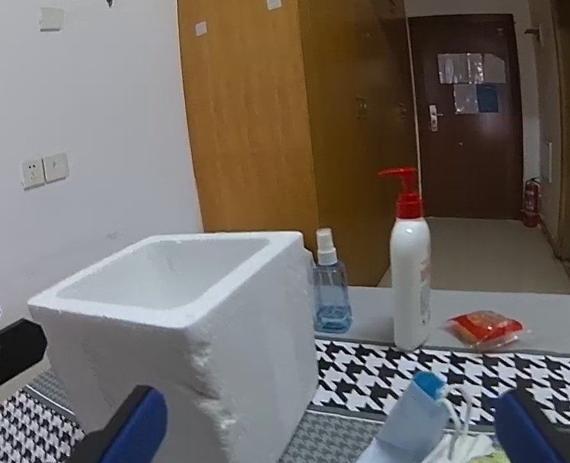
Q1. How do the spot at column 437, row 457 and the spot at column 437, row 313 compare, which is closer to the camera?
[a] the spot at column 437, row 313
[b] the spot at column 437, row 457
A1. [b] the spot at column 437, row 457

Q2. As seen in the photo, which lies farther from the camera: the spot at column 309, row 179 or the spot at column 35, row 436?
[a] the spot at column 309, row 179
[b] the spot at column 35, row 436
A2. [a] the spot at column 309, row 179

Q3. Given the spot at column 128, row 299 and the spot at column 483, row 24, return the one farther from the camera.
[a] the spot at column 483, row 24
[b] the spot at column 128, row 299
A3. [a] the spot at column 483, row 24

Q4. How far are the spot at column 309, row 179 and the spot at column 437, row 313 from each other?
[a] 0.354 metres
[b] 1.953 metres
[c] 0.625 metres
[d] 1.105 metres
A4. [d] 1.105 metres

